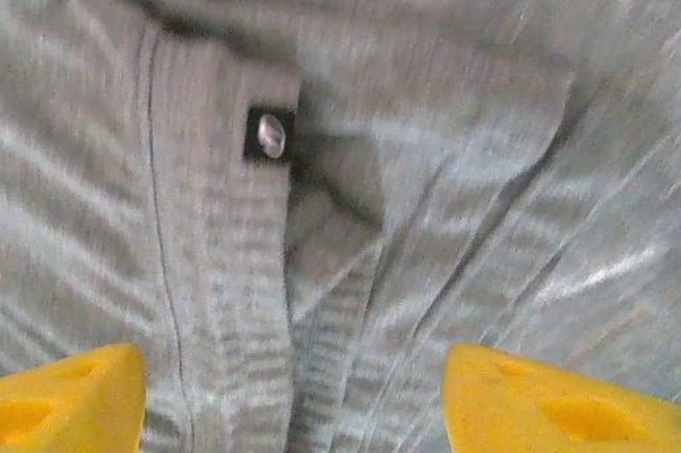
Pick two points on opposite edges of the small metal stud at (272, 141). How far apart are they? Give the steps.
True span ≈ 1.2 cm
Edges: (272, 115), (272, 158)
Span in pixels = 158 − 115 = 43 px
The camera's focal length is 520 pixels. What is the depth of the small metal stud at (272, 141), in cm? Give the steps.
Distance = focal length × true span ÷ span in pixels = 520 × 1.2 ÷ 43 = 14.5 cm
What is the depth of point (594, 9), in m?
0.150
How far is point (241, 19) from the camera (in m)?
0.180
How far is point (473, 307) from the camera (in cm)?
19.4
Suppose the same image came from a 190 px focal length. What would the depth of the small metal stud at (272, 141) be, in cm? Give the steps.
Distance = focal length × true span ÷ span in pixels = 190 × 1.2 ÷ 43 = 5.3 cm
